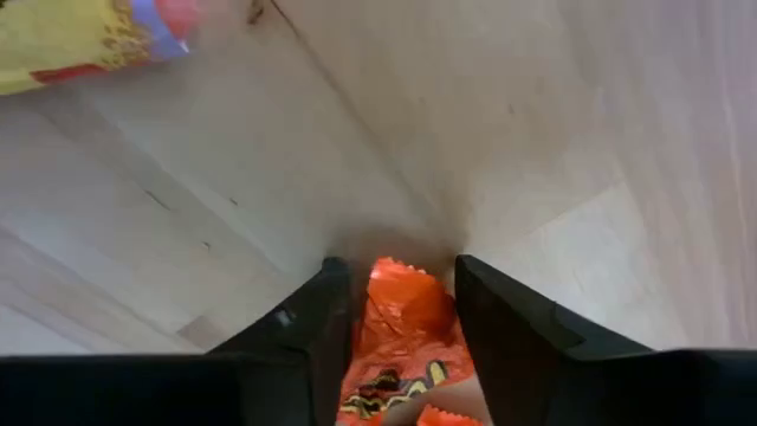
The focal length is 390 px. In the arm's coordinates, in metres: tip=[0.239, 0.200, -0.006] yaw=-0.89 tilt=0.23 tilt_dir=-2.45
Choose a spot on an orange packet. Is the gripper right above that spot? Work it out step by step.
Orange packet: pixel (396, 326)
Going straight down, the gripper lands at: (413, 275)
Gap right in the picture ≈ -0.005 m
Gap up in the picture ≈ -0.003 m
Picture right, in the arm's axes = (cos(yaw), sin(yaw)) = (cos(-0.89), sin(-0.89)) = (0.629, -0.777)
Picture up, in the arm's axes = (-sin(yaw), cos(yaw)) = (0.777, 0.629)
Move = gap right * picture right + gap up * picture up = -0.005 * (0.629, -0.777) + (-0.003) * (0.777, 0.629) = (-0.005, 0.002) m
Goal = tip + move = (0.239, 0.200) + (-0.005, 0.002) = (0.234, 0.202) m
Distance to move = sqrt((-0.005)^2 + 0.002^2) = 0.005 m
Lined up (within 0.02 m)? 0.005 < 0.02, so yes
